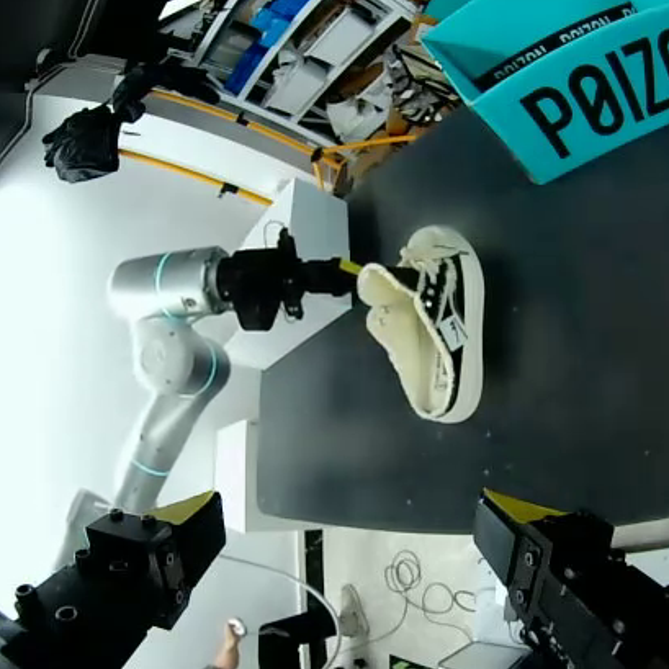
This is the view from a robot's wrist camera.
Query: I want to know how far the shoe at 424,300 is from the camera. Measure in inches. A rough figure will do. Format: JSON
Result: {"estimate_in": 14}
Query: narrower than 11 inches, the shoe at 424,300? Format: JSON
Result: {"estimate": true}
